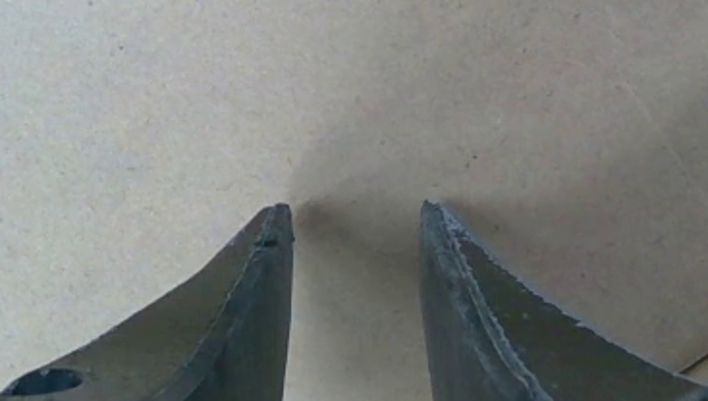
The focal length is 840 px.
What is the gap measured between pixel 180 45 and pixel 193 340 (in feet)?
0.261

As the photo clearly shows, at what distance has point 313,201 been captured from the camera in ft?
0.509

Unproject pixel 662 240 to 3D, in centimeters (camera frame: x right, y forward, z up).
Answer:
(5.4, 14.6, -0.7)

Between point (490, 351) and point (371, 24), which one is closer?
point (490, 351)

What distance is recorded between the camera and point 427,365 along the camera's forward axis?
0.520 ft

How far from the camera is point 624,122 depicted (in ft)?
0.468

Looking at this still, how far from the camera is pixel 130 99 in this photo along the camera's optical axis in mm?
157

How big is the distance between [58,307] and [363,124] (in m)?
0.072

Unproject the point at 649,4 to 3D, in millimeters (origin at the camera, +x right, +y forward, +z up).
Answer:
(50, 138, 33)

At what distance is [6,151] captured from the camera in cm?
16.3

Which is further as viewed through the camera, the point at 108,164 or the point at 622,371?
the point at 108,164

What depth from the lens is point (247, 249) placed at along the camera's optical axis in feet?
0.391

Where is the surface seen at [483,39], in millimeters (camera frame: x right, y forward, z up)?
(23, 144, 28)

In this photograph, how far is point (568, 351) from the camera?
0.083 meters

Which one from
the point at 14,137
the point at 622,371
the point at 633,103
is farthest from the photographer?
the point at 14,137

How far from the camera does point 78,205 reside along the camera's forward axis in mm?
163

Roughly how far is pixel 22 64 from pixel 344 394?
0.290 ft

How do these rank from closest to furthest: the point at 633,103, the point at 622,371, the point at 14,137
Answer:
the point at 622,371, the point at 633,103, the point at 14,137

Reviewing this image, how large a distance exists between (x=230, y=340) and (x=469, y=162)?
7.3 cm

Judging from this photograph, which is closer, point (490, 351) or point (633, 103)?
point (490, 351)

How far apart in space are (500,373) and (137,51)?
0.338ft

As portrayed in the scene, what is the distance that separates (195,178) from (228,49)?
0.025 meters

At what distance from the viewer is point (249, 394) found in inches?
3.68
